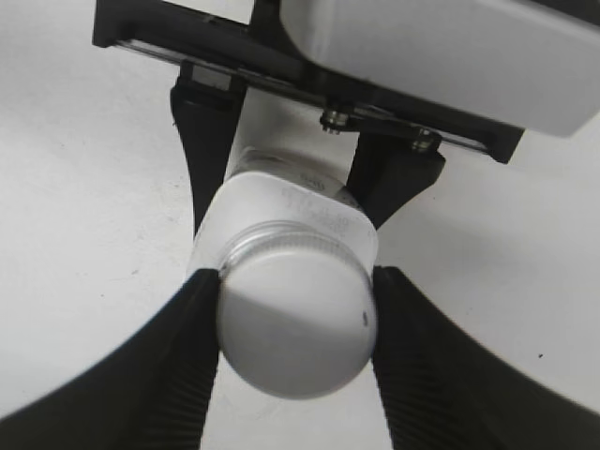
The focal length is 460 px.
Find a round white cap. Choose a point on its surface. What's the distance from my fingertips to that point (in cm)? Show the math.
Where the fingertips would meet: pixel (297, 304), depth ~ 12.1 cm
Round white cap: pixel (296, 322), depth ~ 10.6 cm
Forward = object depth - fingertip depth = 10.6 - 12.1 = -1.5 cm
Right of the fingertips ~ 0.0 cm
Down from the fingertips ~ 0.1 cm
Total distance = sqrt(forward**2 + right**2 + down**2) = sqrt((-1.5)**2 + 0.0**2 + 0.1**2) = 1.5 cm
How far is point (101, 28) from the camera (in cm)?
16.4
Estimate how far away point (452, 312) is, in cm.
26.1
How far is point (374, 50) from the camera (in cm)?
8.8
